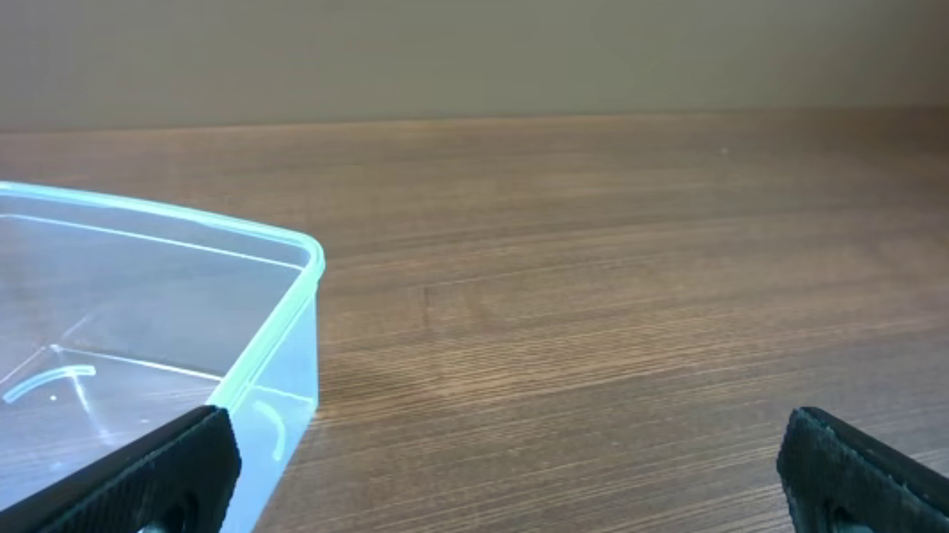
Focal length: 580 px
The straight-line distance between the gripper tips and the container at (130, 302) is 274 millimetres.
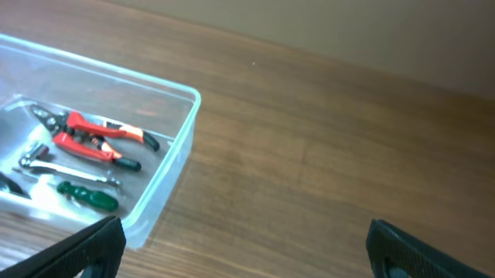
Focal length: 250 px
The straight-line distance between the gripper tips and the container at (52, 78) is 406 millimetres.
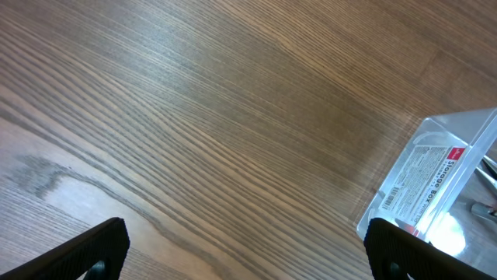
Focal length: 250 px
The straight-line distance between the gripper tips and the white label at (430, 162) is 223 millimetres.
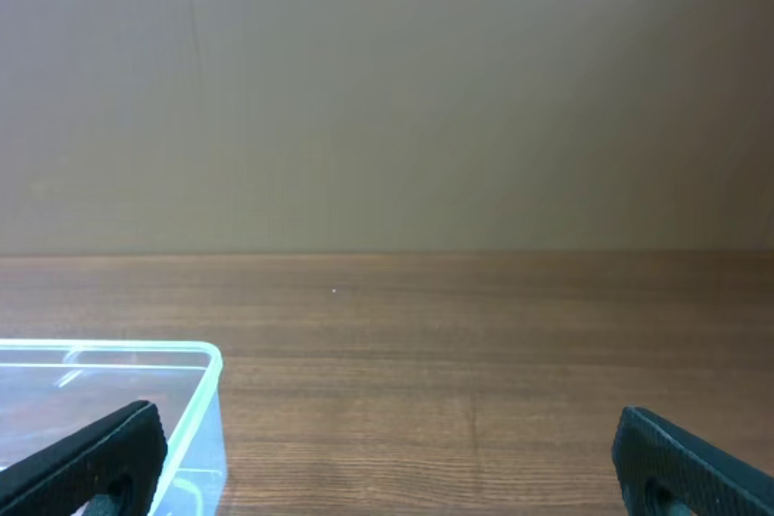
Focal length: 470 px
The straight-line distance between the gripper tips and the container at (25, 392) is 314 millimetres.
